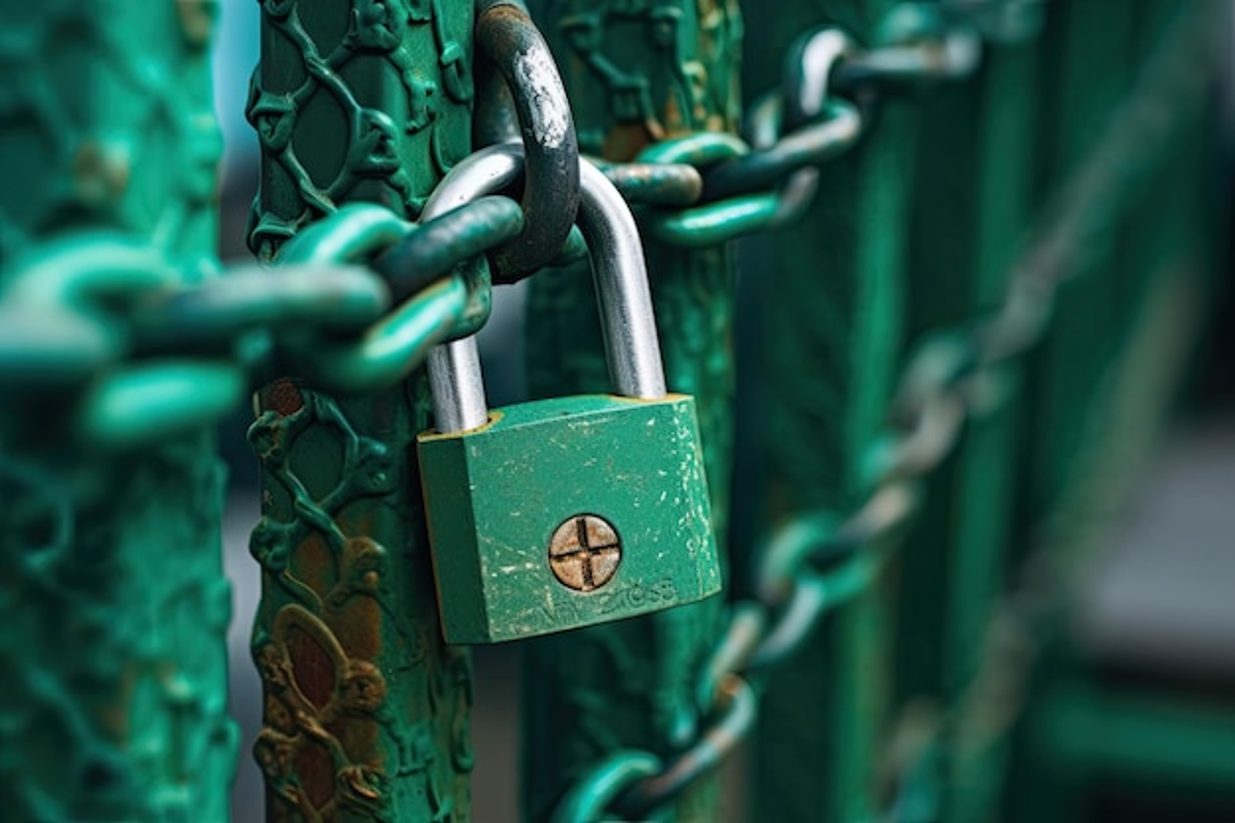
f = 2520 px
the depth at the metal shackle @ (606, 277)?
around 421mm
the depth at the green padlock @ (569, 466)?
around 398mm
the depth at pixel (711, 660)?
around 501mm
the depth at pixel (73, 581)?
around 340mm
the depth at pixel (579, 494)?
around 399mm
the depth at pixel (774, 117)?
around 501mm
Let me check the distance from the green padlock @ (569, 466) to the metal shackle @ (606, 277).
around 39mm
